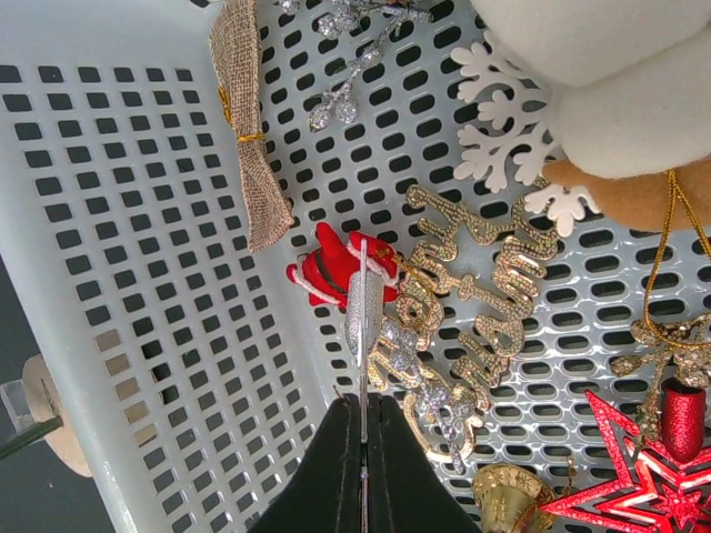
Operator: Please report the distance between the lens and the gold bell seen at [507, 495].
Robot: 18.6 cm.
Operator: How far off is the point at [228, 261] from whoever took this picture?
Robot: 20.8 cm.
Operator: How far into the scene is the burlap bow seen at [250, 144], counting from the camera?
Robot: 20.1 cm.
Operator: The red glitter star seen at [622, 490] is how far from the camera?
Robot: 16.4 cm.
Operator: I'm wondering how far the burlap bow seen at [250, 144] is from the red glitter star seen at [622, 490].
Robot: 21.0 cm.
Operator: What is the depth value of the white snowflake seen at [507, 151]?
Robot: 15.5 cm.
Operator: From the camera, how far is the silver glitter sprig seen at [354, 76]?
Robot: 17.5 cm.
